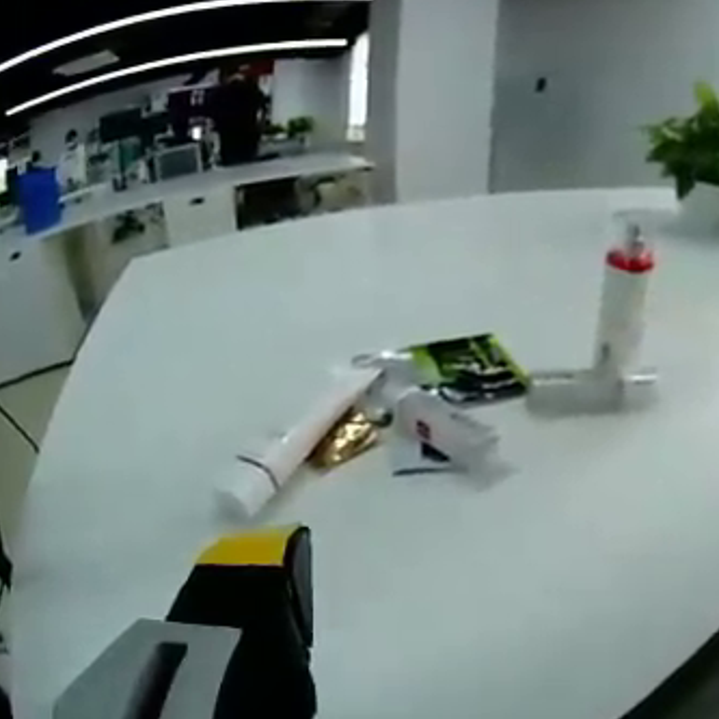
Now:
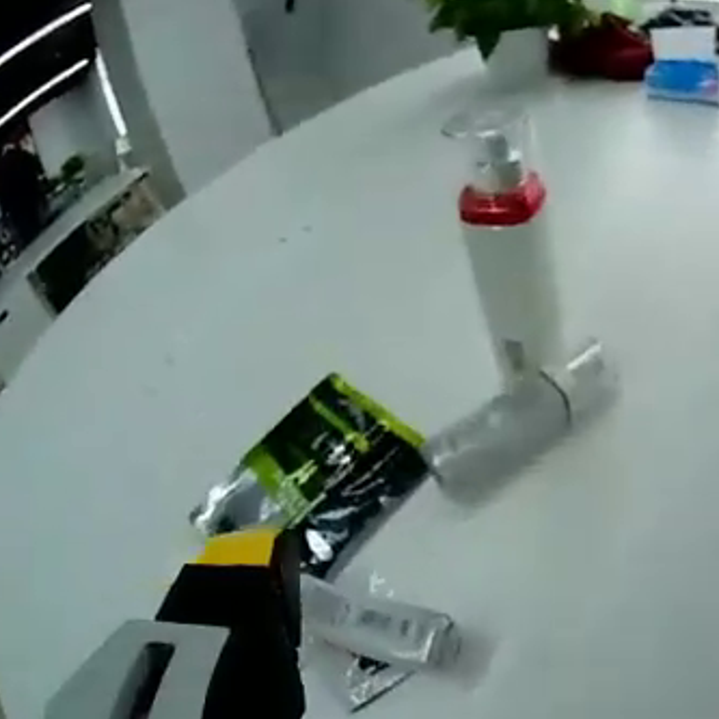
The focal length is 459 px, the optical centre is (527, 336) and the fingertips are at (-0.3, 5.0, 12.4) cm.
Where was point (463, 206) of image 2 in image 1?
[609, 258]
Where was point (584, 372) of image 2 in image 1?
[642, 383]
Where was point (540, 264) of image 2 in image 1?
[637, 303]
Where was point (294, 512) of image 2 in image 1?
[431, 380]
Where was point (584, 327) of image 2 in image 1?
[653, 361]
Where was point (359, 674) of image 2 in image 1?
[421, 459]
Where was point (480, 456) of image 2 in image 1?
[557, 392]
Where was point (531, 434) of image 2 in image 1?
[593, 395]
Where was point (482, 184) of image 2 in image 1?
[620, 249]
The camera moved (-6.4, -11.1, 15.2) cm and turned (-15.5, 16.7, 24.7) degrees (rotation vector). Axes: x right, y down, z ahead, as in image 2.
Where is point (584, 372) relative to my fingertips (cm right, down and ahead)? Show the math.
In image 1: (642, 383)
Lens distortion: small
With the camera's turn undone = (642, 383) rotated by (15.5, -16.7, -24.7) degrees = (492, 238)
Disparity in y = 238 - 372 = -134 px
Pixels from centre = 238 - 336 = -98 px
Depth = (focal length * move down - pixels from centre * move ahead) / disparity = (459 * (-11.1) - (-98) * 15.2) / (-134) = (-5094.9 - (-1489.6)) / (-134) = -3605.3 / (-134) = 26.9 cm
Right of the camera = (x - centre x) * depth / focal length = (584 - 527) * 26.9 / 459 = 3.3 cm
Down from the camera = (y - centre y) * depth / focal length = (372 - 336) * 26.9 / 459 = 2.1 cm
From the fingertips = (right, down, depth) - fingertips = (3.3, 2.1, 26.9) - (-0.3, 5.0, 12.4) = (3.6, -2.9, 14.5) cm
Between the fingers? no
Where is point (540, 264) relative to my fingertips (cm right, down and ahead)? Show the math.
In image 1: (637, 303)
Lens distortion: small
With the camera's turn undone = (637, 303) rotated by (15.5, -16.7, -24.7) degrees = (455, 161)
Disparity in y = 161 - 264 = -103 px
Pixels from centre = 161 - 336 = -175 px
Depth = (focal length * move down - pixels from centre * move ahead) / disparity = (459 * (-11.1) - (-175) * 15.2) / (-103) = (-5094.9 - (-2660)) / (-103) = -2434.9 / (-103) = 23.6 cm
Right of the camera = (x - centre x) * depth / focal length = (540 - 527) * 23.6 / 459 = 0.7 cm
Down from the camera = (y - centre y) * depth / focal length = (264 - 336) * 23.6 / 459 = -3.7 cm
From the fingertips = (right, down, depth) - fingertips = (0.7, -3.7, 23.6) - (-0.3, 5.0, 12.4) = (1.0, -8.7, 11.2) cm
Between the fingers? no
